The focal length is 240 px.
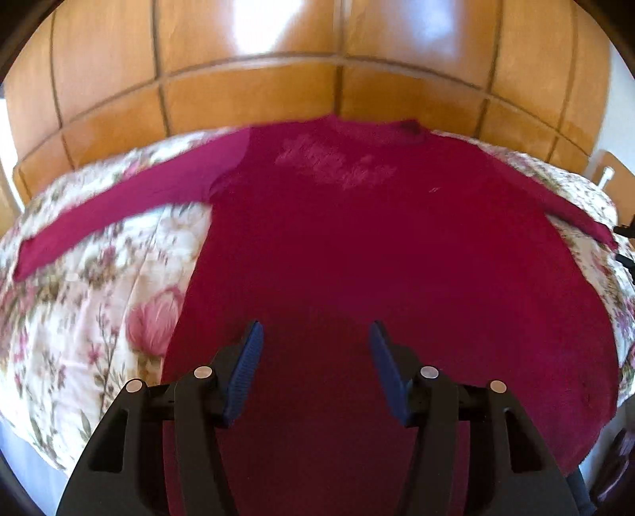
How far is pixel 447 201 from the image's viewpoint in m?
0.229

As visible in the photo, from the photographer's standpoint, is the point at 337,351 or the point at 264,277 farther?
the point at 264,277

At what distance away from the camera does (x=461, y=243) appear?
18.7 cm

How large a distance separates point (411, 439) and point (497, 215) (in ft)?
0.820

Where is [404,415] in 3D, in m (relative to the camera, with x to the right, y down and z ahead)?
(0.026, 0.047, 0.061)

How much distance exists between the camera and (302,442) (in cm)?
9.1

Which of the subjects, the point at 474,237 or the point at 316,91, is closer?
the point at 474,237

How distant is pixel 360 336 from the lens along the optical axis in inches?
5.15

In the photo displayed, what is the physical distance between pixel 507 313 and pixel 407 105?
0.495 m

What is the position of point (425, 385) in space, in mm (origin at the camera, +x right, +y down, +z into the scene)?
(34, 39, 66)

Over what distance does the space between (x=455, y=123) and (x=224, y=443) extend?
0.689 m

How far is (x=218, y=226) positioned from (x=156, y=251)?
0.064m

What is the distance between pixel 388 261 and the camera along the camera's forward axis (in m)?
0.169

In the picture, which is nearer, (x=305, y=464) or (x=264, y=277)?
(x=305, y=464)

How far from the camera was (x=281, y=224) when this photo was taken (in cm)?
19.2

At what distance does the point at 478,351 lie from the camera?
0.403 feet

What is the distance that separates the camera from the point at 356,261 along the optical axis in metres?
0.168
